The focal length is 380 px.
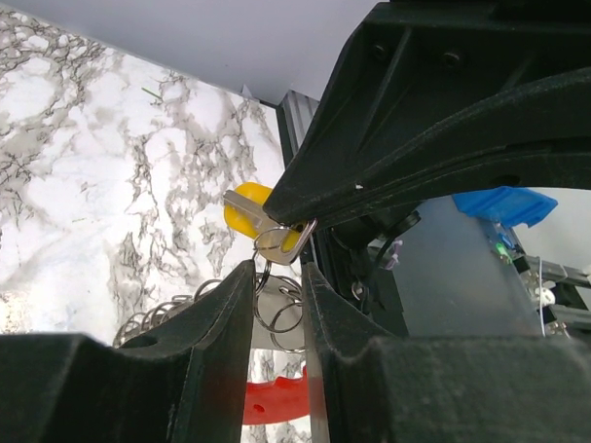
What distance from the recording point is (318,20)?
0.592m

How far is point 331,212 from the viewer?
0.135m

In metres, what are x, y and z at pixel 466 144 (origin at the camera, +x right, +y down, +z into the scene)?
(0.049, -0.022, 0.109)

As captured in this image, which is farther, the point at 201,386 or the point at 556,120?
the point at 556,120

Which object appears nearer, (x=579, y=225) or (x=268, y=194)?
(x=268, y=194)

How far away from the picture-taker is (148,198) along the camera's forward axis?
0.424 meters

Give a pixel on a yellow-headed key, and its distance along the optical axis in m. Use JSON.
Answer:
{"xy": [244, 212], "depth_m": 0.158}

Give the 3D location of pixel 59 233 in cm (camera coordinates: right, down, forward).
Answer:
(-22.0, 1.1, 35.2)

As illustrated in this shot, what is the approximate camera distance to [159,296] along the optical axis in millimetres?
369

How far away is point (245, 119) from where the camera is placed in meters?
0.597

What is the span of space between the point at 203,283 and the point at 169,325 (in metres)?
0.320

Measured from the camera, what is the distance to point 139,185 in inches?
16.84

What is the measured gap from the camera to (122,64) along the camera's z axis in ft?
1.702

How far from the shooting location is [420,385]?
3.0 cm

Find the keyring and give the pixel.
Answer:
(280,311)

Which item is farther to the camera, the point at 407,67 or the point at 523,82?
the point at 407,67

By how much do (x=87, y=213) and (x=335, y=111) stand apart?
32.5 cm

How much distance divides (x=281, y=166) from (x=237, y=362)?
0.492 meters

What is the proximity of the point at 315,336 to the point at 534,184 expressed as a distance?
90 mm
